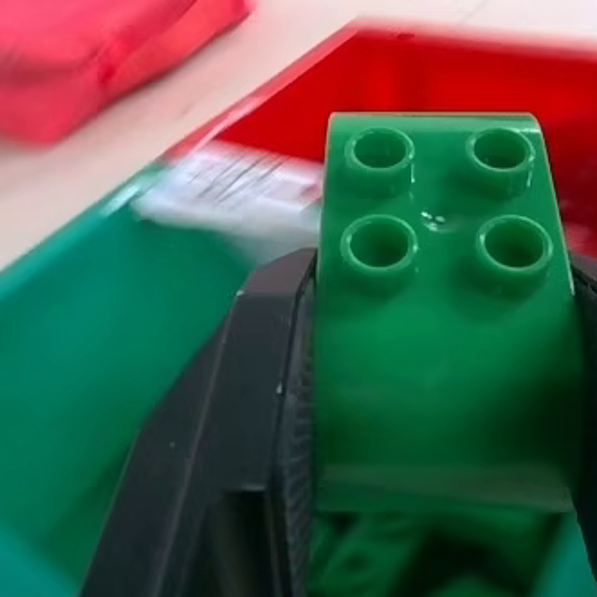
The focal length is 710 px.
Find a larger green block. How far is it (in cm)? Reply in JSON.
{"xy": [448, 339], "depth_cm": 7.8}
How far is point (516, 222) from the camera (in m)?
0.09
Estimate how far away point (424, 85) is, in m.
0.28
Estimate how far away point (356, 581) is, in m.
0.17
